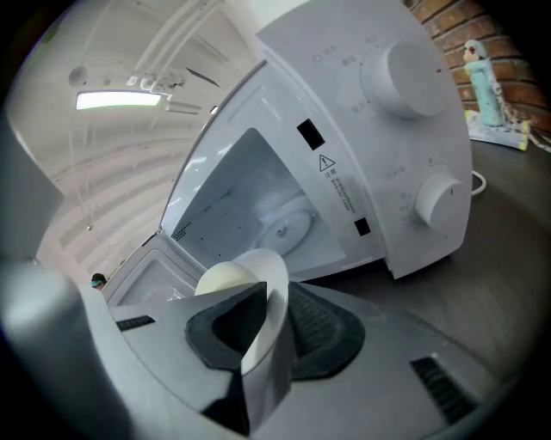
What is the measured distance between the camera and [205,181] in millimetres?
137

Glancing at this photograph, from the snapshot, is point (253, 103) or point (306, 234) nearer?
point (253, 103)

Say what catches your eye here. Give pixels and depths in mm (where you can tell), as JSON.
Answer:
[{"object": "food", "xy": [225, 279], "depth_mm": 130}, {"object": "plate", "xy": [271, 296]}]

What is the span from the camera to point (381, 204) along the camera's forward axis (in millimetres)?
76

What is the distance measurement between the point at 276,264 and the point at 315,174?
0.290 feet

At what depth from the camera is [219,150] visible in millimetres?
111

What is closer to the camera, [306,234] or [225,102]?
[225,102]

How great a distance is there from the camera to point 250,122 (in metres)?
0.091

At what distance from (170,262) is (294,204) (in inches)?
14.02

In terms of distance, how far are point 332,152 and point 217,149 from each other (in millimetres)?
104

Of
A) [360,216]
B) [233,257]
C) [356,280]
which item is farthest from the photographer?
[233,257]

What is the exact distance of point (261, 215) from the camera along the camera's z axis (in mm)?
482

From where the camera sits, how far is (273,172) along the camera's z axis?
1.262ft

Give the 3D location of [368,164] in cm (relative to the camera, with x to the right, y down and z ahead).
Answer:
(5.3, -3.2, 6.4)

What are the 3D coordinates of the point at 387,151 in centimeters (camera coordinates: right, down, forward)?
(6.2, -3.7, 5.5)

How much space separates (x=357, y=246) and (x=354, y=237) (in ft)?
0.051

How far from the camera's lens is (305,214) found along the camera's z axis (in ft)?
1.026

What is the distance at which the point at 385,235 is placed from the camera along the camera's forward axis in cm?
8.8
